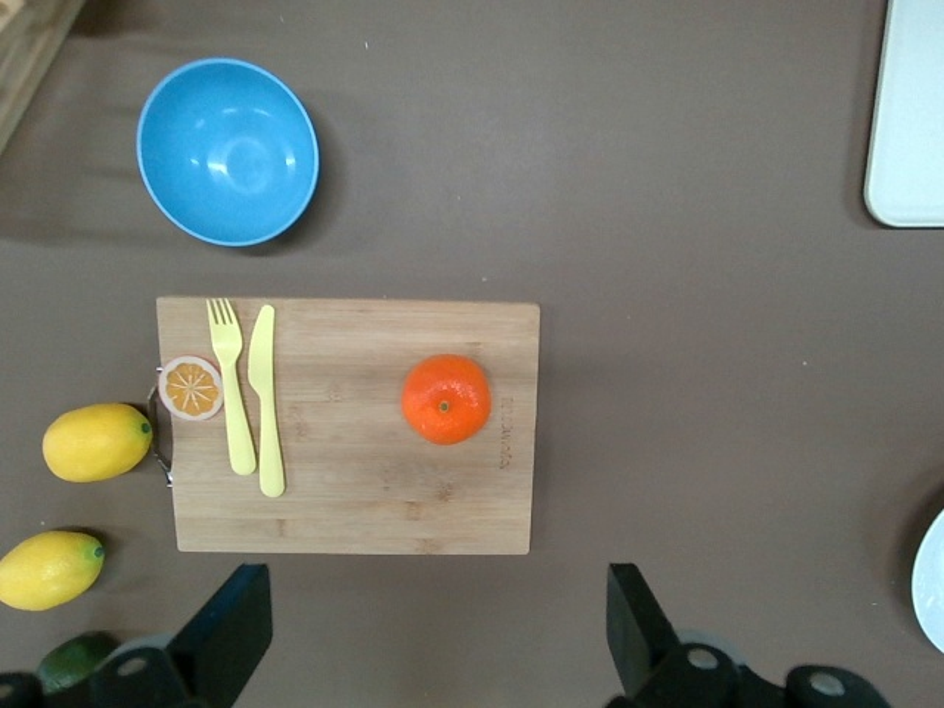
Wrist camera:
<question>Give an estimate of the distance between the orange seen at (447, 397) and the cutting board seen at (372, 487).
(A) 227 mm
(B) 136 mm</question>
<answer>B</answer>
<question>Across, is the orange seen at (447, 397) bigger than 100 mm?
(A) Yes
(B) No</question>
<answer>B</answer>
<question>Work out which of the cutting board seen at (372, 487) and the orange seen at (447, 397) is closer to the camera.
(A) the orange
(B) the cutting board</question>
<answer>A</answer>
